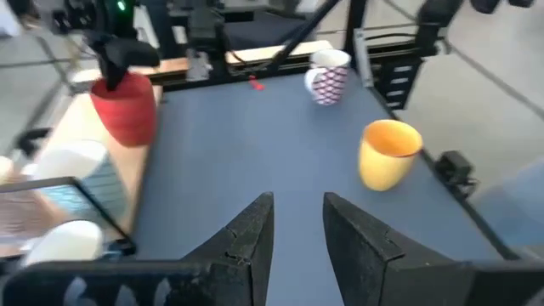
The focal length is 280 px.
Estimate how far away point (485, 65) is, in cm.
239.6
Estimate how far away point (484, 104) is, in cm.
203.6
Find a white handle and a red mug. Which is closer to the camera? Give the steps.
White handle: at (314, 72), depth ≈ 59.9 cm
Red mug: at (125, 106), depth ≈ 43.1 cm
Comparison: 43.1 < 59.9
Closer to the camera: red mug
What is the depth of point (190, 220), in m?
0.454
